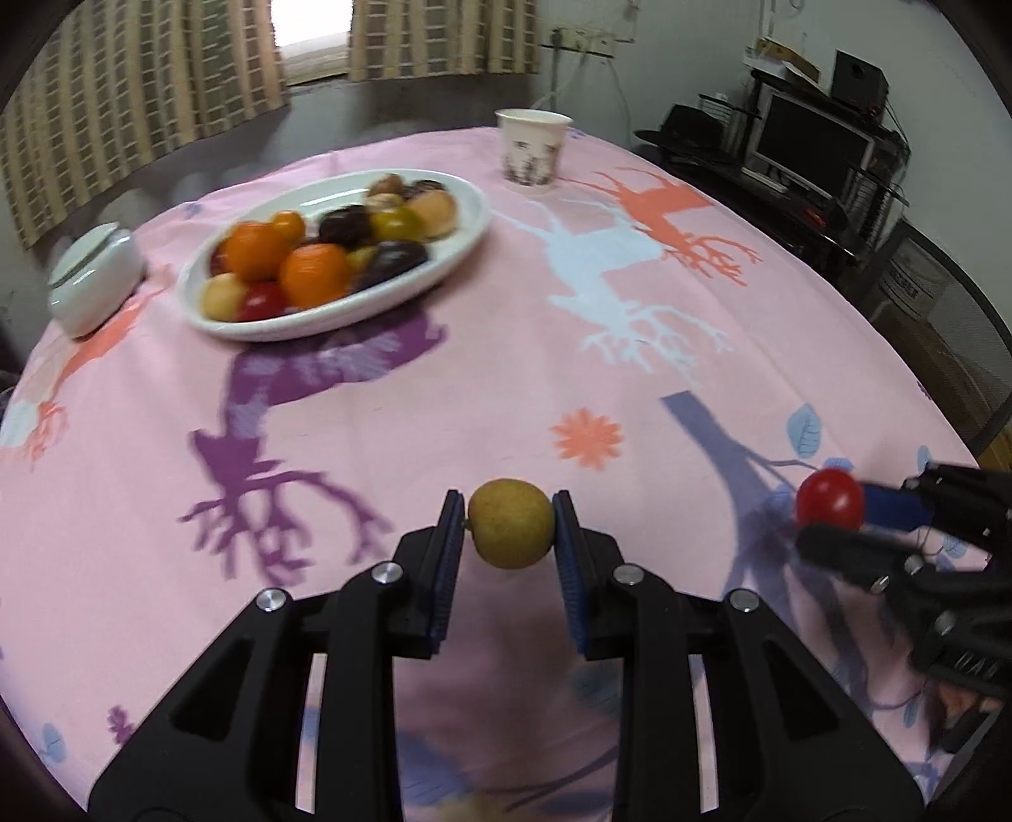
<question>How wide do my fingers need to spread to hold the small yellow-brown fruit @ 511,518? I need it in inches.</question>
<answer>1.0 in</answer>
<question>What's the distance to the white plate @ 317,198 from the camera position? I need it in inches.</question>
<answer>12.5 in</answer>
